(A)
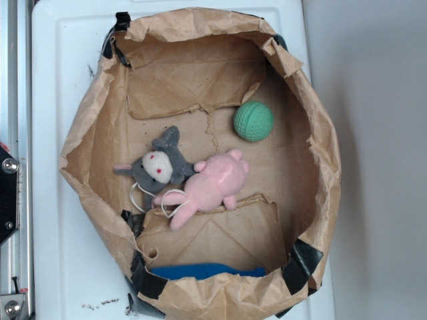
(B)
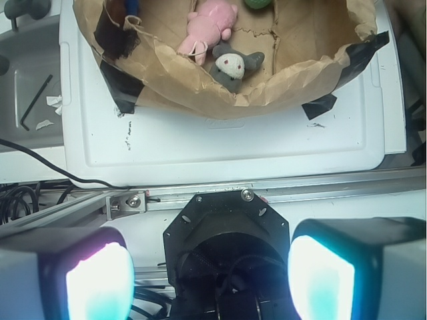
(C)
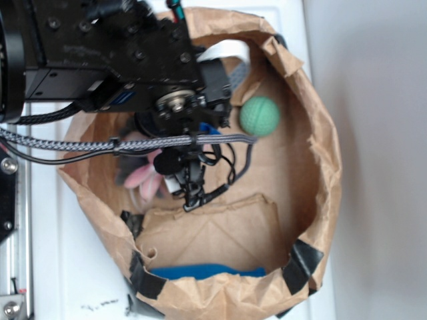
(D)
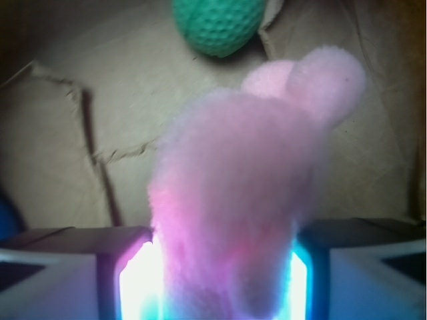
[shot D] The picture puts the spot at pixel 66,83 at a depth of five inches.
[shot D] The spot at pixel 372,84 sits four inches from the camera.
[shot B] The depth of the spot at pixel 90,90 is eleven inches.
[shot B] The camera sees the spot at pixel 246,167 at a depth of eleven inches.
